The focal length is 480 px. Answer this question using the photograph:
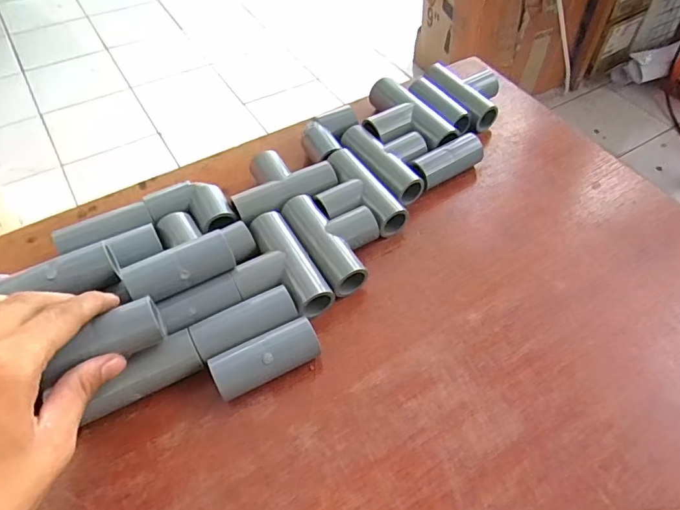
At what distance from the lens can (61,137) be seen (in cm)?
158.5

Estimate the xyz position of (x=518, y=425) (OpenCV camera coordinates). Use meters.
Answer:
(0.116, 0.111, 0.305)

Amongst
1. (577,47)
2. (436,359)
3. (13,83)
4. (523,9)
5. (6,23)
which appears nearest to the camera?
(436,359)

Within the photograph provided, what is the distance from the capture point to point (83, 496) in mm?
290

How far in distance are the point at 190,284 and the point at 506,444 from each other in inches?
9.09

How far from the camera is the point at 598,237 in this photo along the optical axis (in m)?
0.392

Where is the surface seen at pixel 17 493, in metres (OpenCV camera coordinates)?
(-0.134, 0.100, 0.212)

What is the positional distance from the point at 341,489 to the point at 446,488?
63mm

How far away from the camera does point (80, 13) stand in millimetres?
2072

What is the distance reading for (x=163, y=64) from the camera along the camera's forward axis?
5.991 ft

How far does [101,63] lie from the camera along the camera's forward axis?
1.848m

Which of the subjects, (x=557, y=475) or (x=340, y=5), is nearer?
(x=557, y=475)

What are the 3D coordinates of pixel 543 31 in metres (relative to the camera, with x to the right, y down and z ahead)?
(0.614, -0.673, 1.410)

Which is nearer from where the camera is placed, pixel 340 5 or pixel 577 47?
pixel 577 47

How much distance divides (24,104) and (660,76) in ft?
6.980

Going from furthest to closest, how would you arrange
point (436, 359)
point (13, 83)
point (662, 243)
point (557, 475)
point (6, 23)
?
point (6, 23)
point (13, 83)
point (662, 243)
point (436, 359)
point (557, 475)

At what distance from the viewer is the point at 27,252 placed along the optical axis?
408 mm

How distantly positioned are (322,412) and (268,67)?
5.533 ft

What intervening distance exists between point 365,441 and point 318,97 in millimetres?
1477

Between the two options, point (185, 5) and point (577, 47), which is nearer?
point (577, 47)

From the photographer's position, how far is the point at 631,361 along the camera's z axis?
0.330 meters

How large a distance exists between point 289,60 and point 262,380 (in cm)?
170.2

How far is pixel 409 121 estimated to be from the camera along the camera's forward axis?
0.443 metres
